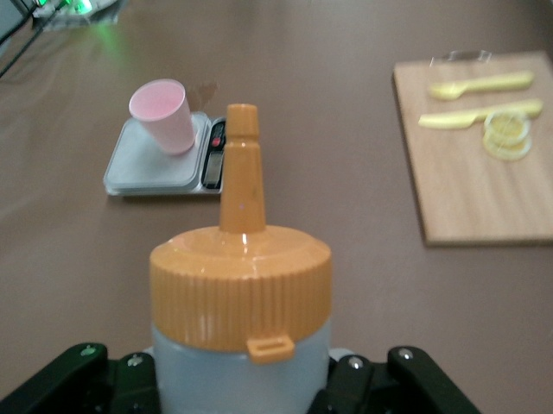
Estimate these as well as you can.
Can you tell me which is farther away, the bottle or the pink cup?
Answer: The more distant is the pink cup.
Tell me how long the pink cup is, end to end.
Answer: Around 102 mm long.
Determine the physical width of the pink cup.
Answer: I'd say 66 mm.
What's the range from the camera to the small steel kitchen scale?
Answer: That's 497 mm.
